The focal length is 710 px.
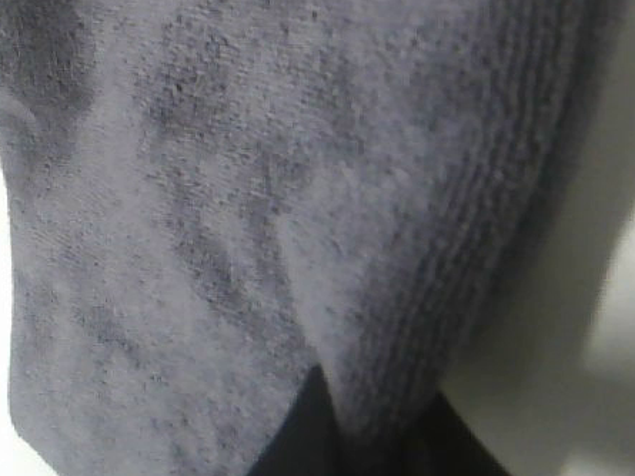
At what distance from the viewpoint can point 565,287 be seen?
0.10 m

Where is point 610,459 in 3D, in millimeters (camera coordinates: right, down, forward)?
(41, 31, 98)

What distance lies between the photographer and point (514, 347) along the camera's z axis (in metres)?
0.10

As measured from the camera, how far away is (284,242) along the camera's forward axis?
113 mm

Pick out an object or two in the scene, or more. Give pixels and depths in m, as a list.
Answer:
- towel [256, 170]: 0.116 m

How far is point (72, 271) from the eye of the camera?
0.17 m

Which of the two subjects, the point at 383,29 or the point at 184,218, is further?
the point at 184,218

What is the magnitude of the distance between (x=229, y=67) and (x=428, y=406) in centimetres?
6.1

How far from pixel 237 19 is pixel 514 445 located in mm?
78

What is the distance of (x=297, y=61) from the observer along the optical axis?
104 mm

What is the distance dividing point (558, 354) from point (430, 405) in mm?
20

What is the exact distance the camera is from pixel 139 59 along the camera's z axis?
13.1 cm

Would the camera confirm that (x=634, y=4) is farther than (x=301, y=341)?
No

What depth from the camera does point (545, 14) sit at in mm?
78

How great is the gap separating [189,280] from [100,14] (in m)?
0.05

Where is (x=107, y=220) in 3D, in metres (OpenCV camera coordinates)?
(-0.044, -0.004, 0.152)

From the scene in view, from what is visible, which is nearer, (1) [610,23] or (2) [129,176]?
(1) [610,23]

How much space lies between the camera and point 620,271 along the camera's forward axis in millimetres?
92
